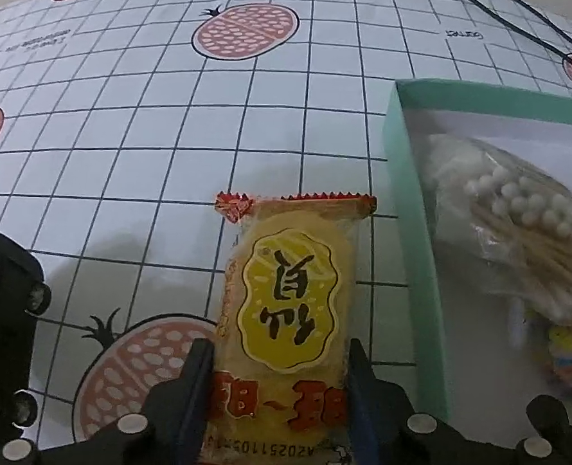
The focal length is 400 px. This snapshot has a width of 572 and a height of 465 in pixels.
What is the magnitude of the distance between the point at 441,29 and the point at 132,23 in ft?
0.685

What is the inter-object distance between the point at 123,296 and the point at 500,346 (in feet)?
0.457

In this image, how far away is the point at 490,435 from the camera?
0.108m

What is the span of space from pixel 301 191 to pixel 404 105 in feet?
0.187

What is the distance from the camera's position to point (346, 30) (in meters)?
0.218

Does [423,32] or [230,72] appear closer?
[230,72]

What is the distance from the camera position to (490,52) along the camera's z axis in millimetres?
212

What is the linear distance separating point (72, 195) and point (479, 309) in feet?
0.576

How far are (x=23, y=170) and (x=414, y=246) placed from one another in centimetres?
18.7

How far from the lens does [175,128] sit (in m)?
0.179

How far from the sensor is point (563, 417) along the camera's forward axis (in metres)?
0.086

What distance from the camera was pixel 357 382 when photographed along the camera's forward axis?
0.305 ft

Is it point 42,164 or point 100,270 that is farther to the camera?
point 42,164

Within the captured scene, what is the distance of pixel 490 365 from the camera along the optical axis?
119mm

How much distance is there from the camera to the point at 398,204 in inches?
5.81

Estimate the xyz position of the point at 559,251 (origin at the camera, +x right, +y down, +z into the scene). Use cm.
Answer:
(7.7, 0.4, 9.2)

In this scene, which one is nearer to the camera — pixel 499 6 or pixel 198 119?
pixel 198 119

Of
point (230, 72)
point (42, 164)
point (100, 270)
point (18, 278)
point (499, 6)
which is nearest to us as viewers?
point (18, 278)

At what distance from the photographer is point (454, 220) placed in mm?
106

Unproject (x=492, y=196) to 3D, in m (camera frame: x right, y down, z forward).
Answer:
(0.058, -0.010, 0.101)

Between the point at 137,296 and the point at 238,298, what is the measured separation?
5.1 cm

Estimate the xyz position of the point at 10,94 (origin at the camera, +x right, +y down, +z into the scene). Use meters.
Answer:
(-0.182, -0.094, 0.206)

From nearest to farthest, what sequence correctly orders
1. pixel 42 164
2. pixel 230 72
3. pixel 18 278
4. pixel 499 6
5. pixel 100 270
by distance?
1. pixel 18 278
2. pixel 100 270
3. pixel 42 164
4. pixel 230 72
5. pixel 499 6
